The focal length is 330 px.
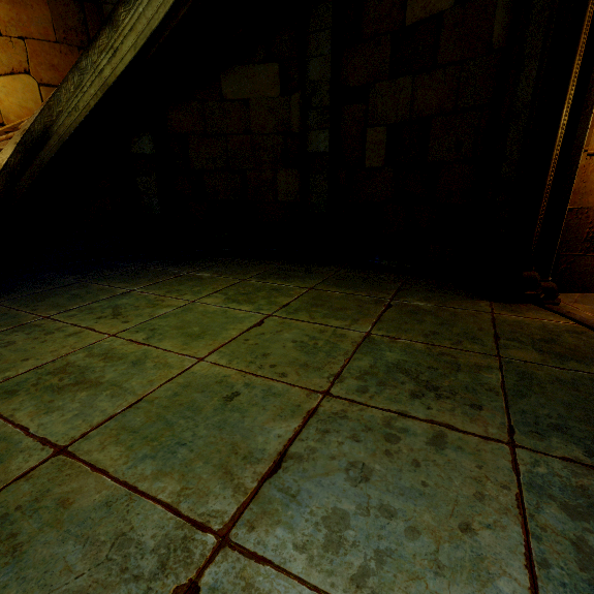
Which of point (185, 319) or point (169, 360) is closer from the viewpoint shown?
point (169, 360)

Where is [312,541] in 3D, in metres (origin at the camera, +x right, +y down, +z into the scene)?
(0.06, 1.00, 1.31)

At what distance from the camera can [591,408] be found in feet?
6.89

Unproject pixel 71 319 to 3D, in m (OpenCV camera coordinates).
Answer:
(-2.48, 0.26, 3.64)

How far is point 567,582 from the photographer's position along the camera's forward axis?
1.16 meters

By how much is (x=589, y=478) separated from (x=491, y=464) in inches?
17.4

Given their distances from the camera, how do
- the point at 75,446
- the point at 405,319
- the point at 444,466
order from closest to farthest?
the point at 444,466, the point at 75,446, the point at 405,319

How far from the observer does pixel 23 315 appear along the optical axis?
377cm

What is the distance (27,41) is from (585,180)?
324 inches

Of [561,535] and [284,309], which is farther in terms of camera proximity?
[284,309]

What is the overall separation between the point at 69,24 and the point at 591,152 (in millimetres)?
7862

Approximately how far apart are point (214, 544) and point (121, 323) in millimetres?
2780

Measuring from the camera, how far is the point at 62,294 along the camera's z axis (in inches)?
177

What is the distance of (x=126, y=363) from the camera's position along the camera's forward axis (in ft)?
8.92

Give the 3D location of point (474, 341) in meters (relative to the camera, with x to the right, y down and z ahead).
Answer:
(1.64, 0.41, 3.03)

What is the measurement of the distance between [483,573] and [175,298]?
401 cm

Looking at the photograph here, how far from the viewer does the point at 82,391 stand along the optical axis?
2.34m

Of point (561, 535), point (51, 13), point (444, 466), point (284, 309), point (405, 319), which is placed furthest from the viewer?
point (51, 13)

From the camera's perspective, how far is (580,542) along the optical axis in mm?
1296

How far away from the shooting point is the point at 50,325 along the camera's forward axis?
3.48 meters

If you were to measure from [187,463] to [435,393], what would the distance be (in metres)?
1.65

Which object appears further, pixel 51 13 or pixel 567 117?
pixel 51 13

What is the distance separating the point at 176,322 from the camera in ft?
11.6
